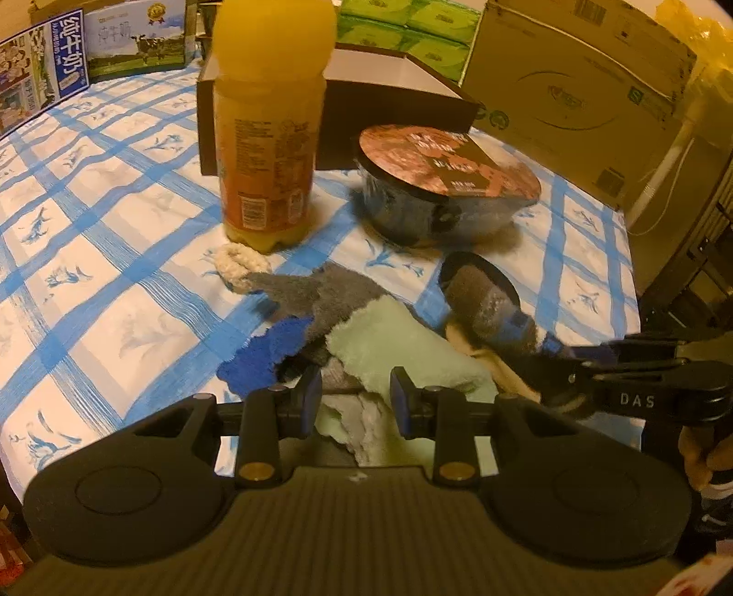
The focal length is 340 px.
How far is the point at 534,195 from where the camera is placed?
31.1 cm

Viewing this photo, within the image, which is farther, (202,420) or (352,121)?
(352,121)

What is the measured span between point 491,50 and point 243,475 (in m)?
0.70

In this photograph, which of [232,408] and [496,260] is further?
[496,260]

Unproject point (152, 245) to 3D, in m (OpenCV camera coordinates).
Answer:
(-0.194, -0.042, 0.280)

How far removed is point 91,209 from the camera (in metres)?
0.29

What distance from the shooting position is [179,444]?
6.5cm

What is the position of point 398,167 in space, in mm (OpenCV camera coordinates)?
(34, -104, 276)

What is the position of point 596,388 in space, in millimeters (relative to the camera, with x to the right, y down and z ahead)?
(130, 54, 148)

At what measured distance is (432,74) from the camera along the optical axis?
45.8 cm

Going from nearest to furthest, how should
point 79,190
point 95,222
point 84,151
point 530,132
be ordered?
1. point 95,222
2. point 79,190
3. point 84,151
4. point 530,132

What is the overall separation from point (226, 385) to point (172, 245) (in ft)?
0.50

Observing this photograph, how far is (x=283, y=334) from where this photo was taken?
0.19 metres

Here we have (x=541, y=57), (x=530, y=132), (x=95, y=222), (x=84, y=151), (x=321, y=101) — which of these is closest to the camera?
(x=321, y=101)

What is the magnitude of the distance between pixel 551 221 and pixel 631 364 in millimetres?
358

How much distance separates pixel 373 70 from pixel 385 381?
561 millimetres

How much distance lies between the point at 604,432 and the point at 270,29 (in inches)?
16.56

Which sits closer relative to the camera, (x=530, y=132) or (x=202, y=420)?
(x=202, y=420)

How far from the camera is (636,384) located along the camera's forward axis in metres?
0.13

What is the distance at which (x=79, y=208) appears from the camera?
28.8 cm

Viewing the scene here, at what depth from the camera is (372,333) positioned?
0.20 metres

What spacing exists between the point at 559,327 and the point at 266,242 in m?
0.31

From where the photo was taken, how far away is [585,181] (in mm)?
549
